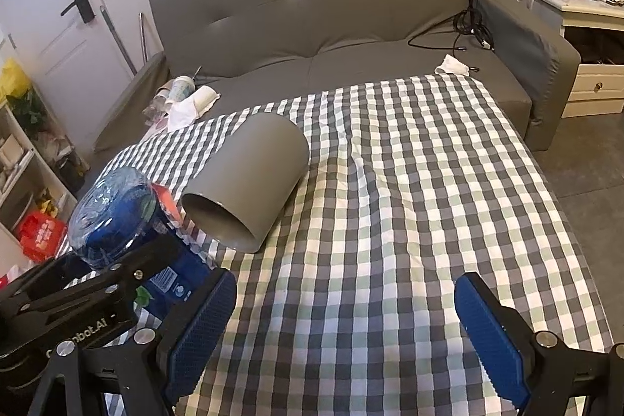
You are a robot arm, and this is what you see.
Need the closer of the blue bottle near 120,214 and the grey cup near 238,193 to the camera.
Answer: Looking at the blue bottle near 120,214 and the grey cup near 238,193, the camera sits closer to the blue bottle.
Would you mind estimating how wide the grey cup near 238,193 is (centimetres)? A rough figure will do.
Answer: The grey cup near 238,193 has a width of 7 cm.
